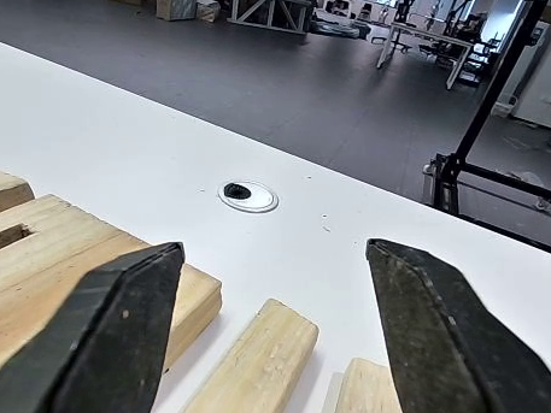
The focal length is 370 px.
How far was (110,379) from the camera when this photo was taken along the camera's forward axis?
0.06m

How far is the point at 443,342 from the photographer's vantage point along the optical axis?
0.202 feet

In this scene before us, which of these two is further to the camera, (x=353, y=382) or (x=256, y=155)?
(x=256, y=155)

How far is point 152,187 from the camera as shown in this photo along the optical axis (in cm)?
33.5

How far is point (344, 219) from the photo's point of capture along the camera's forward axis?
14.21 inches

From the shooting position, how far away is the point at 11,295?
6.69 inches

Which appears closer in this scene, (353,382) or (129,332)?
(129,332)

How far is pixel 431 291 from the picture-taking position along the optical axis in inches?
2.73

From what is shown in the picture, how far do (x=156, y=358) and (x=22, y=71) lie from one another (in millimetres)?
576

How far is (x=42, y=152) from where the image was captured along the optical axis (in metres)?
0.34

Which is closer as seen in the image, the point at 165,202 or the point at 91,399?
the point at 91,399

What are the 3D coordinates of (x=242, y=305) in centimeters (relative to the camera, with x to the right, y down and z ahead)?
(-2.1, 6.5, 23.7)

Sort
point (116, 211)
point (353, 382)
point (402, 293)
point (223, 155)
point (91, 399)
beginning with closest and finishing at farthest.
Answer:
point (91, 399) → point (402, 293) → point (353, 382) → point (116, 211) → point (223, 155)

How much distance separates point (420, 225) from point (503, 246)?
0.285 feet

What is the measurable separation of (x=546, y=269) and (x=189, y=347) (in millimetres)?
350

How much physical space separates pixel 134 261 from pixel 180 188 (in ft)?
0.89

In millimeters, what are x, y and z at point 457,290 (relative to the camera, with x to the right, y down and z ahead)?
(34, 16, 70)

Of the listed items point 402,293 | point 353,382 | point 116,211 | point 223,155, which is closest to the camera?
point 402,293

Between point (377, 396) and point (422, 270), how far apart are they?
129 mm

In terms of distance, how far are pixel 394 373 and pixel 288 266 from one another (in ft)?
0.66

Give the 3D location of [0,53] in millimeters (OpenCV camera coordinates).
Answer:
(-415, -230, 552)

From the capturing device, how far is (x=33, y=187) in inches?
11.66

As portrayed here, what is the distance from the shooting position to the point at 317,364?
8.31 inches
